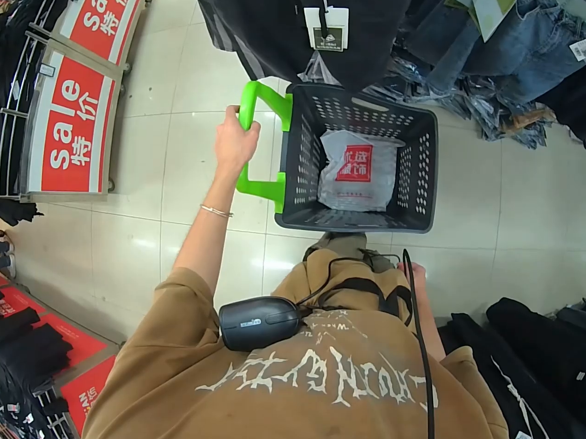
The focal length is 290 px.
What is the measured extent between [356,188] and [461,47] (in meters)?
0.729

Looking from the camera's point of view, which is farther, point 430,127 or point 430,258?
point 430,258

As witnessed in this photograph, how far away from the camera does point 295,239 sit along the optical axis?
1.325m

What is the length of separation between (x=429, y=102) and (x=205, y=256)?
1.084 meters

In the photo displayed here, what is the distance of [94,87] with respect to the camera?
3.333ft

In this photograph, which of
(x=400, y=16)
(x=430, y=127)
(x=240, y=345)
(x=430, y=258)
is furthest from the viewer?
(x=430, y=258)

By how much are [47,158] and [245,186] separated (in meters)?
1.002

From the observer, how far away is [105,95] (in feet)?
3.587

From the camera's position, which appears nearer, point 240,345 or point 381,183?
point 240,345

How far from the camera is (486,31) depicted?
340mm

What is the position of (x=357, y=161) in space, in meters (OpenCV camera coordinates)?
(0.255, -0.230, 1.094)

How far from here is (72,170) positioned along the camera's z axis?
3.228 feet

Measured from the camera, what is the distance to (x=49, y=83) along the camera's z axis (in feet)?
2.389

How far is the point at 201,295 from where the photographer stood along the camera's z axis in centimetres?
35.1

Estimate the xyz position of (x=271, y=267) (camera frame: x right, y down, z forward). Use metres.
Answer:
(-0.096, 0.222, 1.287)

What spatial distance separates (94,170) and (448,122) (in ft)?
5.435

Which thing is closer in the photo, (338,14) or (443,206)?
(338,14)

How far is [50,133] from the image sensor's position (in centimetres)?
82.2

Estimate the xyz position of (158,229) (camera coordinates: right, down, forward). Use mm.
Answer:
(-708, 58, 1378)

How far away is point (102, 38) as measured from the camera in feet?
3.128

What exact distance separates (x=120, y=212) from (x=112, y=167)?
25.8cm

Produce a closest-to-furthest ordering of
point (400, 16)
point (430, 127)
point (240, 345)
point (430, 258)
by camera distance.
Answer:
1. point (240, 345)
2. point (400, 16)
3. point (430, 127)
4. point (430, 258)

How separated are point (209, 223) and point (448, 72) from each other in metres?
0.610
